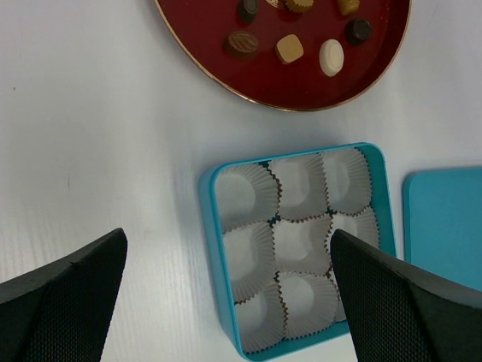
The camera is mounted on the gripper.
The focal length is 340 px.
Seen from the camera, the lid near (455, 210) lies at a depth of 43.5 cm.
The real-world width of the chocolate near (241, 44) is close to 3.4 cm.
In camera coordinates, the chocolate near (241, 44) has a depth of 33.1 cm.
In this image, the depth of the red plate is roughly 32.9 cm.
